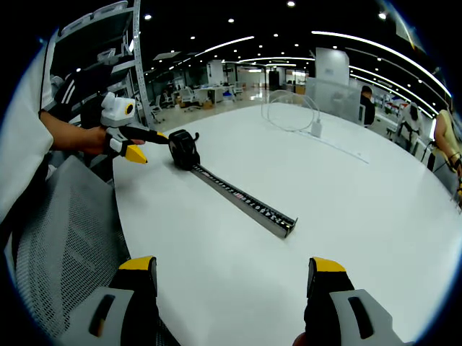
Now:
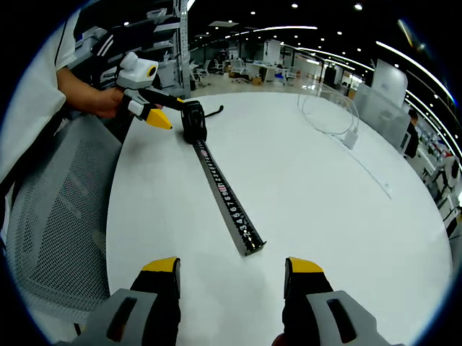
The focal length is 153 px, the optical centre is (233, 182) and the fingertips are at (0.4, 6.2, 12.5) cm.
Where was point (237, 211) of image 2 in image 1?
[261, 208]
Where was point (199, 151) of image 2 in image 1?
[200, 173]
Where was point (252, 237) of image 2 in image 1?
[284, 220]
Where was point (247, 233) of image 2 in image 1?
[279, 219]
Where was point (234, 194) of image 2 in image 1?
[251, 197]
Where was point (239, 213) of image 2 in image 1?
[263, 208]
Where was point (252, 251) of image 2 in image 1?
[289, 230]
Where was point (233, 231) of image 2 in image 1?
[266, 224]
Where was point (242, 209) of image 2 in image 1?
[264, 204]
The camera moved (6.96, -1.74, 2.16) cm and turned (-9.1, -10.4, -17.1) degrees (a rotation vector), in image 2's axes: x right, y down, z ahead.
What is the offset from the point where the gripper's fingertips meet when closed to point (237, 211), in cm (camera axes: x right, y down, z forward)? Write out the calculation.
In image 1: (261, 208)
Lens distortion: small
Without the rotation = (261, 208) rotated by (9.1, 10.4, 17.1) degrees = (284, 196)
Shift in x = 284 - 237 = 47 px
Pixels from centre = 284 - 233 = 51 px
Depth = (focal length * move right - pixels from centre * move ahead) / shift = (153 * 6.96 - 51 * 2.16) / 47 = (1064.88 - 110.16) / 47 = 954.72 / 47 = 20.3 cm
Right of the camera = (x - centre x) * depth / focal length = (237 - 233) * 20.3 / 153 = 0.5 cm
Down from the camera = (y - centre y) * depth / focal length = (211 - 182) * 20.3 / 153 = 3.8 cm
Offset = (right, down, depth) - fingertips = (0.5, 3.8, 20.3) - (0.4, 6.2, 12.5) = (0.1, -2.4, 7.8) cm
Would closing now pinch that exact spot? no
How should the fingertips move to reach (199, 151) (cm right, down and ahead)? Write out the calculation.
In image 1: (200, 173)
Lens distortion: small
Without the rotation = (200, 173) rotated by (9.1, 10.4, 17.1) degrees = (235, 144)
Shift in x = 235 - 199 = 36 px
Pixels from centre = 235 - 233 = 2 px
Depth = (focal length * move right - pixels from centre * move ahead) / shift = (153 * 6.96 - 2 * 2.16) / 36 = (1064.88 - 4.32) / 36 = 1060.56 / 36 = 29.5 cm
Right of the camera ~ -6.7 cm
Down from the camera ~ -6.3 cm
Offset = (right, down, depth) - fingertips = (-6.7, -6.3, 29.5) - (0.4, 6.2, 12.5) = (-7.1, -12.5, 17.0) cm
Would closing now pinch that exact spot? no
